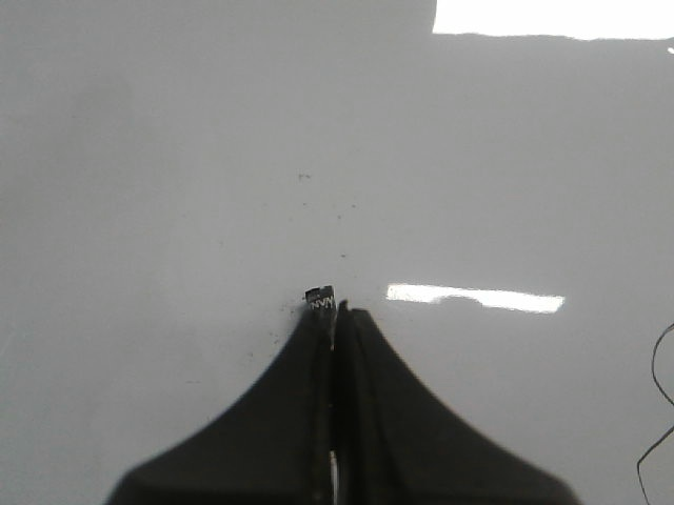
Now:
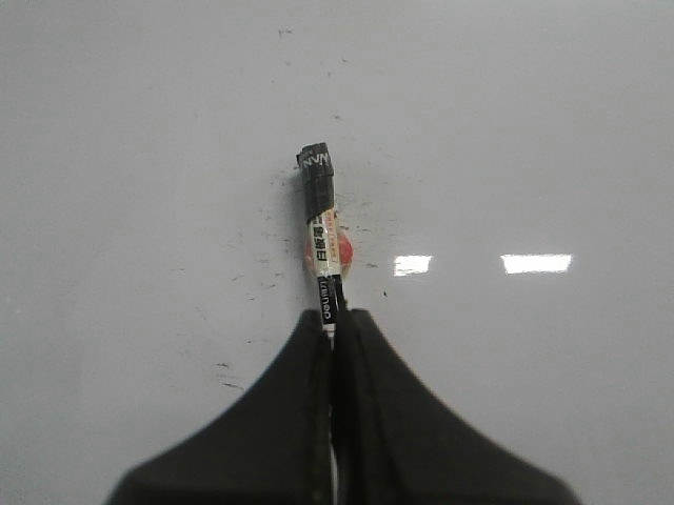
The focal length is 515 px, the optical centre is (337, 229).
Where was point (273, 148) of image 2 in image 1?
[286, 283]
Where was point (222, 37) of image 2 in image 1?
[250, 181]
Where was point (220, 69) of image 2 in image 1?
[246, 209]
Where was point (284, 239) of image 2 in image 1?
hidden
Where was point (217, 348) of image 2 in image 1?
hidden
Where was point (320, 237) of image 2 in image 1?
hidden
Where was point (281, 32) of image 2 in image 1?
[301, 180]
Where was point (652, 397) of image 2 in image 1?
out of view
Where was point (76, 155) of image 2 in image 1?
[114, 275]
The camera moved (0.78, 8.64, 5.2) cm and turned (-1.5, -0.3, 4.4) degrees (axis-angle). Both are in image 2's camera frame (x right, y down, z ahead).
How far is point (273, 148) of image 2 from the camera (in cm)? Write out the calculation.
In image 1: (286, 283)
Lens distortion: small
Corrected for the turn = (286, 283) rotated by (1.5, 0.3, -4.4) degrees = (293, 273)
Disparity in y = 273 - 148 = 125 px
Pixels from centre = 273 - 229 = 44 px
Depth = (focal length * move down - pixels from centre * move ahead) / disparity = (515 * 8.64 - 44 * 5.2) / 125 = (4449.6 - 228.8) / 125 = 4220.8 / 125 = 33.8 cm
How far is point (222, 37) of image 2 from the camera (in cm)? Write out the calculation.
In image 1: (250, 181)
Lens distortion: small
Corrected for the turn = (250, 181) rotated by (1.5, 0.3, -4.4) degrees = (249, 174)
Disparity in y = 174 - 37 = 137 px
Pixels from centre = 174 - 229 = -55 px
Depth = (focal length * move down - pixels from centre * move ahead) / disparity = (515 * 8.64 - (-55) * 5.2) / 137 = (4449.6 - (-286)) / 137 = 4735.6 / 137 = 34.6 cm
